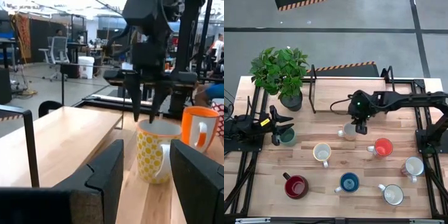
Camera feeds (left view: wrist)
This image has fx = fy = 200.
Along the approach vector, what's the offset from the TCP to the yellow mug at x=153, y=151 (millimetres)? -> 217
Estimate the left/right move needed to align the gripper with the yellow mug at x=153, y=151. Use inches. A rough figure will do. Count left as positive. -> -1
